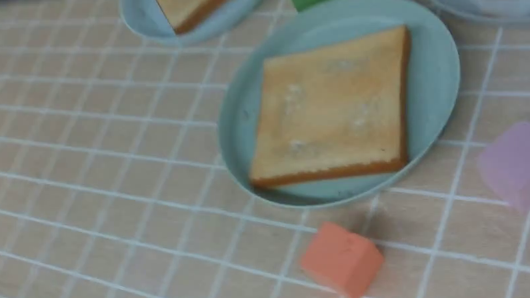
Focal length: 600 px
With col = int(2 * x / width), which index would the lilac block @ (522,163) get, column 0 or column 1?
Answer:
Column 1
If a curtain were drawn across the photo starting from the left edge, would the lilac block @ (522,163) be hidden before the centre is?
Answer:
No
